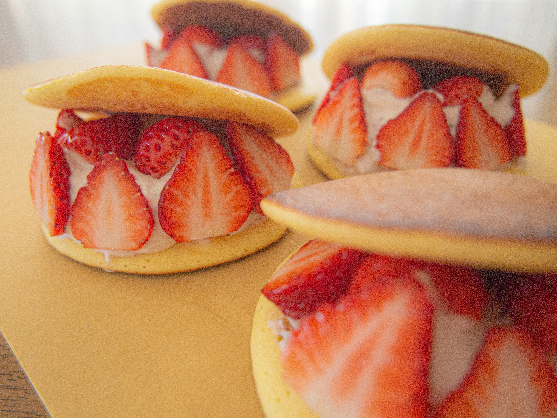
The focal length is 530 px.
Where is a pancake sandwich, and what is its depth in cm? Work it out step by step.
Pixel: (157, 170)
Opposite edges: (32, 161), (297, 179)
Size in pixels = √((297 − 32)² + (179 − 161)²) = 266 px
Real size ≈ 9.2 cm
Depth = focal length × real size ÷ size in pixels = 530 × 9.2 ÷ 266 = 18.3 cm
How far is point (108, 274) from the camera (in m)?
0.195
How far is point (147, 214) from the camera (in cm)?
17.9
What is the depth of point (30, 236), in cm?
21.9
